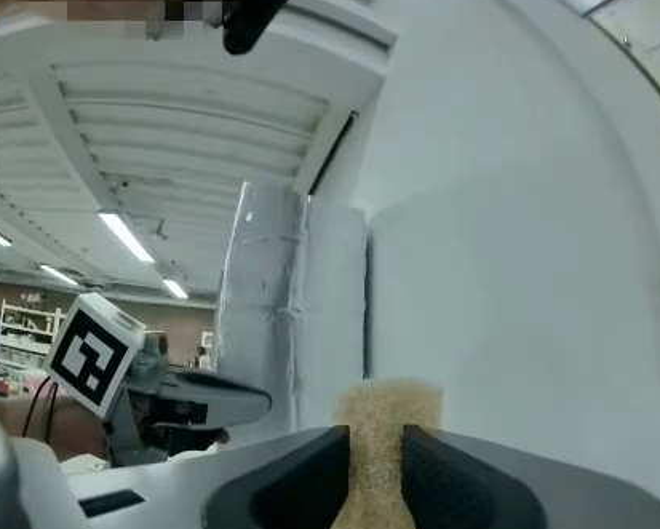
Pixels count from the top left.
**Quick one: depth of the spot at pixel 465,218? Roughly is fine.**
0.39 meters

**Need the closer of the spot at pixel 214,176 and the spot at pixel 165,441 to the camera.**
the spot at pixel 165,441

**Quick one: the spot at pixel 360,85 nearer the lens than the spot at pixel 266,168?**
yes

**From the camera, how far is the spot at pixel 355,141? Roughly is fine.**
1.09 meters

